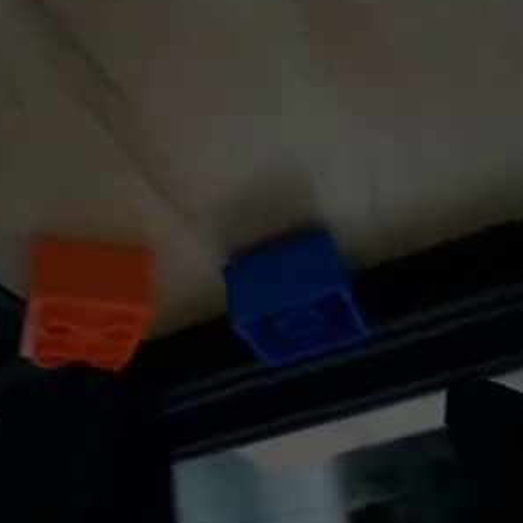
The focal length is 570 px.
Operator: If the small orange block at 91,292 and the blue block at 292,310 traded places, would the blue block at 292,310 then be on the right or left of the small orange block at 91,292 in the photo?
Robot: left
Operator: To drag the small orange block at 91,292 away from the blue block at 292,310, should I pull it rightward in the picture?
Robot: no
